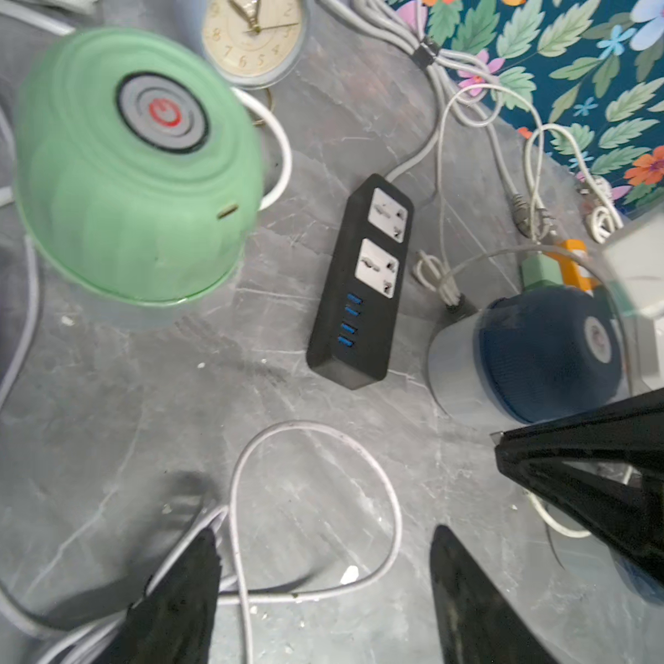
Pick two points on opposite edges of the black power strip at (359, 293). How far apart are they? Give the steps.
True span ≈ 16.3 cm
Endpoints: (342, 385), (383, 177)
Apparent span = sqrt((383 - 342)^2 + (385 - 177)^2) = 212 px
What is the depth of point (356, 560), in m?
0.234
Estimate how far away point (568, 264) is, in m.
0.448
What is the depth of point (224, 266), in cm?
15.6
